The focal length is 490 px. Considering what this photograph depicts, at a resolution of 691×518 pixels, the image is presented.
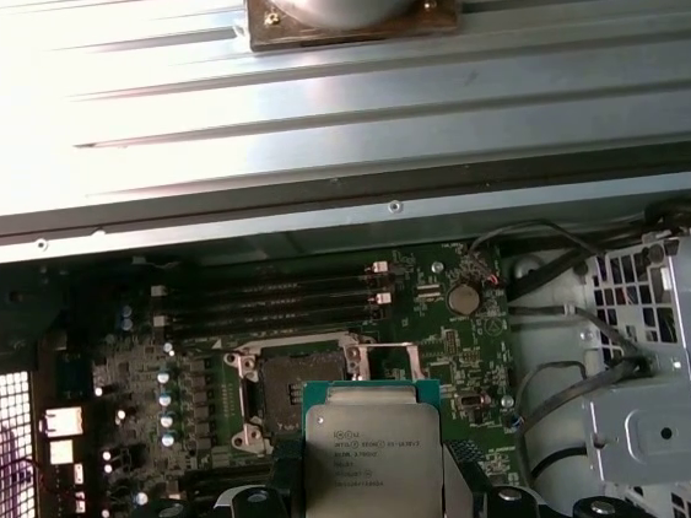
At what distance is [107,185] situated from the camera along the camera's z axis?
35.3cm

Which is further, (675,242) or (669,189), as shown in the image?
(675,242)

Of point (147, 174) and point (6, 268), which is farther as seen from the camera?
point (147, 174)

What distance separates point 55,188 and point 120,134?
6.2 centimetres

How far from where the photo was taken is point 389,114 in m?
0.35

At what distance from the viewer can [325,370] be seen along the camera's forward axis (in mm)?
322

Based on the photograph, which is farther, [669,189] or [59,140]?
[59,140]

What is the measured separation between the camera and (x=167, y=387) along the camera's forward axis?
32.5 centimetres

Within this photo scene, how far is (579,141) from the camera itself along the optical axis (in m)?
0.34

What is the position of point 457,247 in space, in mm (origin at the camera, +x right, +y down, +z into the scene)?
(77, -8, 334)

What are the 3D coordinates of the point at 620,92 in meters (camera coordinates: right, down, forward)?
(0.196, -0.118, 0.345)

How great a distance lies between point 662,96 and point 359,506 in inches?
13.80

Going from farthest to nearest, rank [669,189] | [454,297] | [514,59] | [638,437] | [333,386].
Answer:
[514,59], [454,297], [638,437], [669,189], [333,386]

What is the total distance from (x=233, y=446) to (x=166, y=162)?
206 millimetres

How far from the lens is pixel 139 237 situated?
18.6cm

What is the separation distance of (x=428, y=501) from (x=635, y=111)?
320 mm

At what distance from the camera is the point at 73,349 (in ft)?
1.06

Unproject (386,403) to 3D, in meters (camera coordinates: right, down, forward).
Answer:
(0.013, 0.046, 0.153)

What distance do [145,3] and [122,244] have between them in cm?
26.9

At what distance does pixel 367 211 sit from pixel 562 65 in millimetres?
250

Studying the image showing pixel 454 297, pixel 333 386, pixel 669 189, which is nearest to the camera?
pixel 333 386

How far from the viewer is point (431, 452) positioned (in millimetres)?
147

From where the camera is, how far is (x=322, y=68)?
0.36 meters
